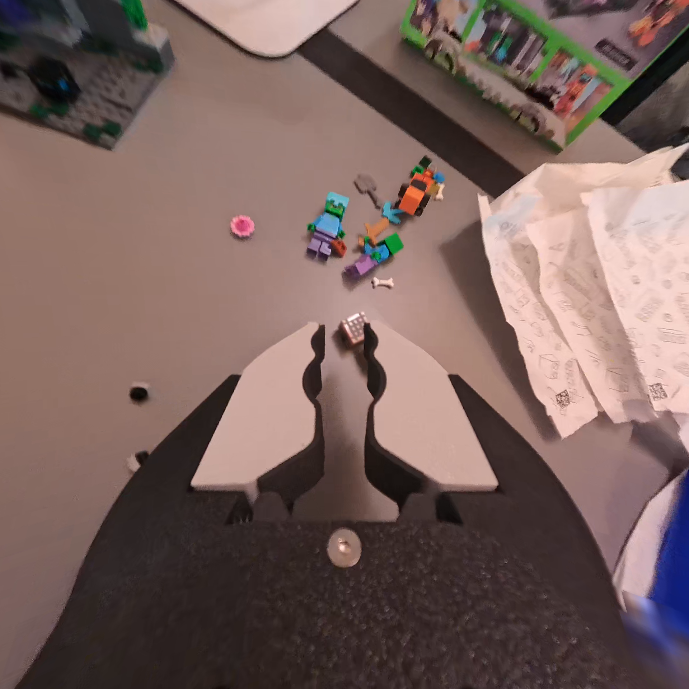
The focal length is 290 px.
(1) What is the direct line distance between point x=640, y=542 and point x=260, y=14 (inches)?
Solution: 19.5 in
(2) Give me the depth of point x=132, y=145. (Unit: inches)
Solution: 7.7 in
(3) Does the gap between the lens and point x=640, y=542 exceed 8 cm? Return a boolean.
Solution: True
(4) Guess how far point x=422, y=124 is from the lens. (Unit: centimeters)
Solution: 25.4 cm
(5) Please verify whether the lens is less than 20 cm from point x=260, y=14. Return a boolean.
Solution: False
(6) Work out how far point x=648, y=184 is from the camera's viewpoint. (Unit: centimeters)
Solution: 24.4 cm
